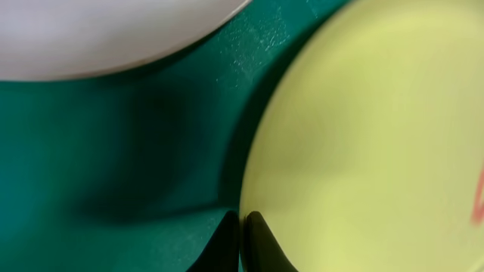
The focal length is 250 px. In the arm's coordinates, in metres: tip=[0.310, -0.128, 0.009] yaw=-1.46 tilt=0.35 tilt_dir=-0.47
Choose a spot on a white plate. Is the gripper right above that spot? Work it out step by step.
White plate: at (69, 38)
Where the gripper would land: (236, 212)
Gap right in the picture ≈ -0.055 m
Gap up in the picture ≈ 0.066 m
Picture right, in the arm's axes = (cos(yaw), sin(yaw)) = (cos(-1.46), sin(-1.46)) = (0.111, -0.994)
Picture up, in the arm's axes = (-sin(yaw), cos(yaw)) = (0.994, 0.111)
Move = gap right × picture right + gap up × picture up = -0.055 × (0.111, -0.994) + 0.066 × (0.994, 0.111) = (0.059, 0.062) m
New position = tip + move = (0.310, -0.128) + (0.059, 0.062) = (0.369, -0.066) m
Distance to move = √(0.059² + 0.062²) = 0.086 m
Lined up (within 0.02 m)? 0.086 ≥ 0.02, so no
